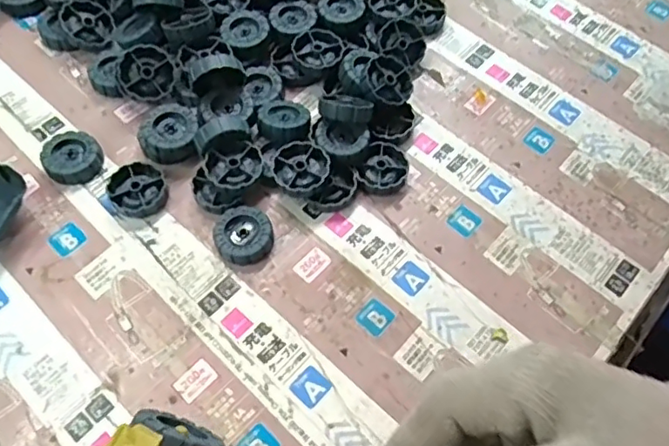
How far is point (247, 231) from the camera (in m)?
0.384
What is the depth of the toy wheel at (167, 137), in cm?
41.2
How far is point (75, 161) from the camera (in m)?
0.403
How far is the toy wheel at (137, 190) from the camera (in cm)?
39.9
